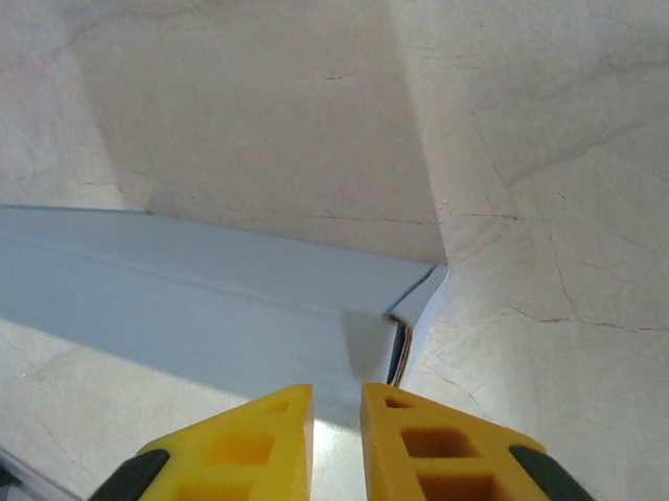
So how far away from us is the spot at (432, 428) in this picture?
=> 0.070 m
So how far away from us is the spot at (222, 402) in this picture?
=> 0.263 m
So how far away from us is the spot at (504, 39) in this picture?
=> 0.206 m
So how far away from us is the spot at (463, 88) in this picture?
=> 0.213 m
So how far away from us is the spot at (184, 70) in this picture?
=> 0.269 m
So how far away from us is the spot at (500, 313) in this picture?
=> 0.209 m
